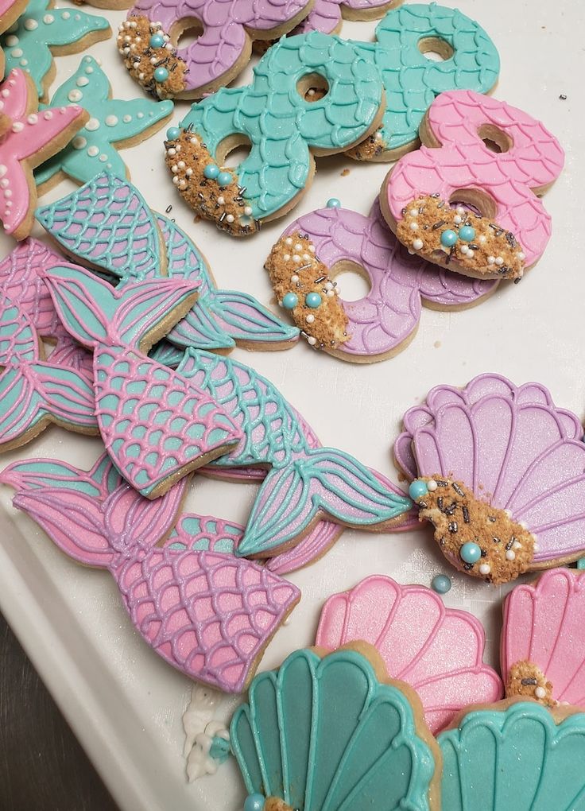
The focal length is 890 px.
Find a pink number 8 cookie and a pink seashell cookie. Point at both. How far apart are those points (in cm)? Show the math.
Pink number 8 cookie: at (478, 183), depth ≈ 33.1 cm
Pink seashell cookie: at (416, 643), depth ≈ 28.4 cm
Offset across the image ≈ 16.1 cm
Depth offset = 33.1 − 28.4 = 4.7 cm
Total distance = √(offset across the image² + depth offset²) = √(16.1² + 4.7²) = 16.8 cm
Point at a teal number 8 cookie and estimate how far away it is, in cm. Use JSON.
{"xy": [274, 130], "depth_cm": 34.4}
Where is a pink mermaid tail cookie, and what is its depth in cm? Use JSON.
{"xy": [137, 382], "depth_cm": 30.2}
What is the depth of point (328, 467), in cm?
30.2
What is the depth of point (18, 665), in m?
0.366
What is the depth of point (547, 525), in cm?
29.0
